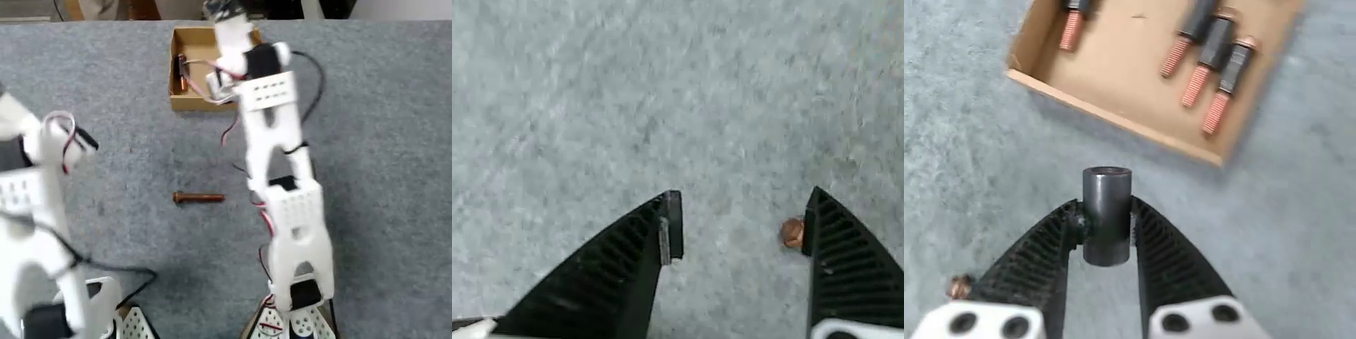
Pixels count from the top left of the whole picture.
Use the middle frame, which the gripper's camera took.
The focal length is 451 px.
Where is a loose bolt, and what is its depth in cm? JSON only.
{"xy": [792, 232], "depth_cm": 29.1}
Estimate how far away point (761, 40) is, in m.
0.277
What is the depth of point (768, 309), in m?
0.305
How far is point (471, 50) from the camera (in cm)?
25.0
